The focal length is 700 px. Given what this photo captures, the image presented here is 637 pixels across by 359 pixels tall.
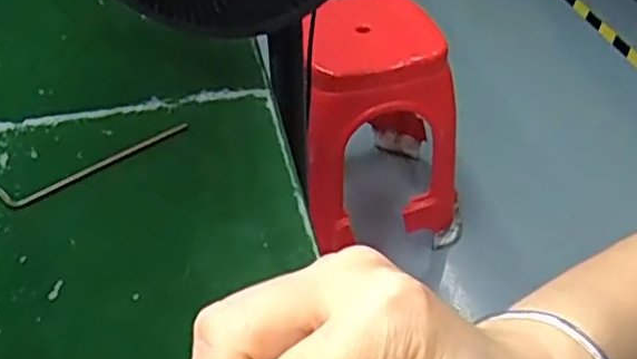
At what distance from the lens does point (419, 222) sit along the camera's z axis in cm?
142.9

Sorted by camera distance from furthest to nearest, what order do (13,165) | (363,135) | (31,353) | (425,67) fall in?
(363,135), (425,67), (13,165), (31,353)

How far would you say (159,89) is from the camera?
617 mm

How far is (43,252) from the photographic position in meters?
0.47

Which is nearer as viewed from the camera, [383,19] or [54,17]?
[54,17]

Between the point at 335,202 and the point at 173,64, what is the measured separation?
2.350ft

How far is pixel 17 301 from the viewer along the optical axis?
43.9 centimetres

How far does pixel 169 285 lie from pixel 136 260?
32mm

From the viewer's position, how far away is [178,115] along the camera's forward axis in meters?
0.58

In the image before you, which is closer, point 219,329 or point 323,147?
point 219,329

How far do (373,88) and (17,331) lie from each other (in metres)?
0.90

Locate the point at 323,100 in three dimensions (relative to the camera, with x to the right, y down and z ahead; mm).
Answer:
(9, -137, 1224)

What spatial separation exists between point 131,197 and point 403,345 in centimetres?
36.4

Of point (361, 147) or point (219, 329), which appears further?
point (361, 147)

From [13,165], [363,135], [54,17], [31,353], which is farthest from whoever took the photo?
[363,135]

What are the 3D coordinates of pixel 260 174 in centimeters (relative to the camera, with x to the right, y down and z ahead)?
(-4.3, -0.4, 52.0)

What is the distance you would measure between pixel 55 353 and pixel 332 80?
2.918 ft

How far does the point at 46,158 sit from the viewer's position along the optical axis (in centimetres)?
54.5

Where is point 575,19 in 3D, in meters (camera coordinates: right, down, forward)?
(0.821, -0.511, 2.233)

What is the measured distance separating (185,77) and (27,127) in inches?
5.45

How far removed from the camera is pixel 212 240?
0.48m

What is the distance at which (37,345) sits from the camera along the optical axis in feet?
1.36

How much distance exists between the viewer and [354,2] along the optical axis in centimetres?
129.7
